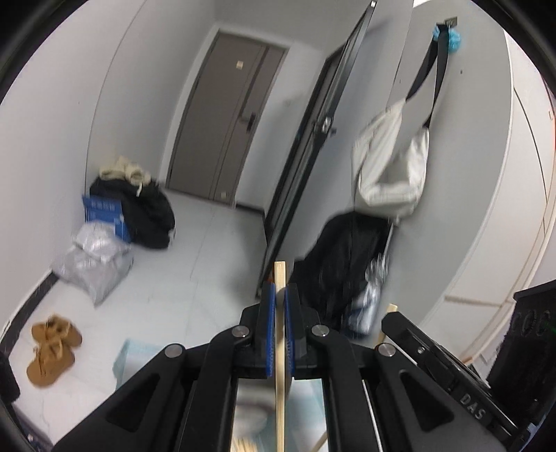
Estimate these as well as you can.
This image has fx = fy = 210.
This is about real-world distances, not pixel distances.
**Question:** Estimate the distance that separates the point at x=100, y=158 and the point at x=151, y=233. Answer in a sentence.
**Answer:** It comes to 58.1 cm.

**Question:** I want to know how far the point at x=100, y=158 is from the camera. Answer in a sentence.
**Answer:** The camera is 87.6 cm from the point at x=100, y=158.

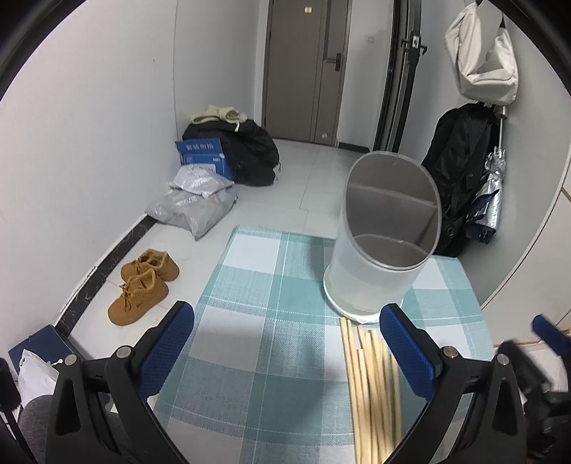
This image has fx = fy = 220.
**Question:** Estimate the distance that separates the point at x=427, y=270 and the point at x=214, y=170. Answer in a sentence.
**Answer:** It comes to 117.0 cm.

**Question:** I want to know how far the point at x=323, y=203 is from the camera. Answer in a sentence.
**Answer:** The camera is 129.8 cm from the point at x=323, y=203.

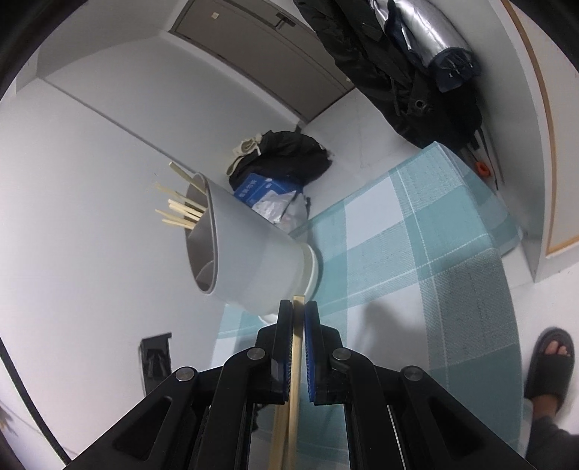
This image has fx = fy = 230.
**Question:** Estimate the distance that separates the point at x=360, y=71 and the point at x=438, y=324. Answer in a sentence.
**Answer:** It comes to 34.8 cm.

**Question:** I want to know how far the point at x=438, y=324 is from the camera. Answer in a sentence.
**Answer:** The camera is 12.7 cm from the point at x=438, y=324.

